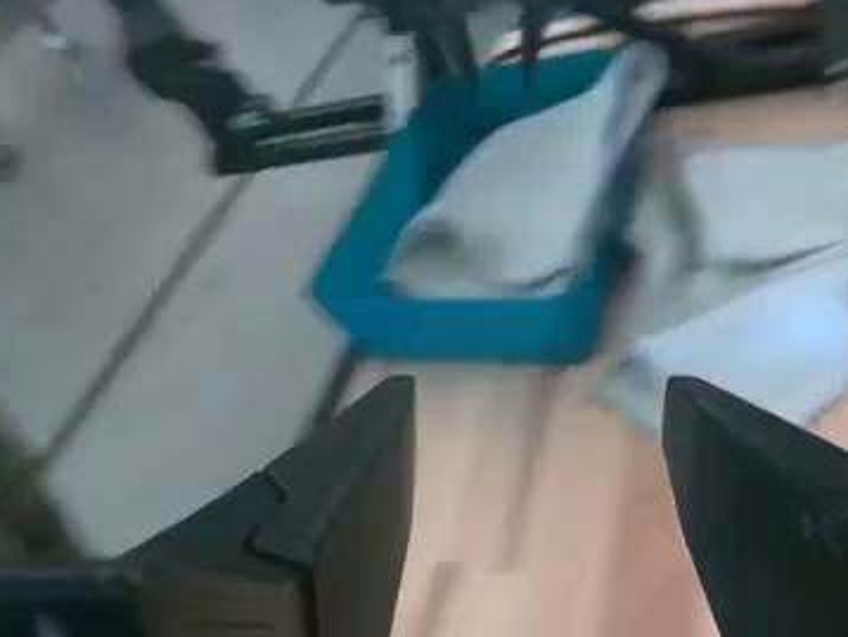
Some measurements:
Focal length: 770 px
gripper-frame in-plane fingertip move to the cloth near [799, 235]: Right by 18.0 centimeters and down by 7.8 centimeters.
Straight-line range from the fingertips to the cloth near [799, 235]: 37.8 centimeters.
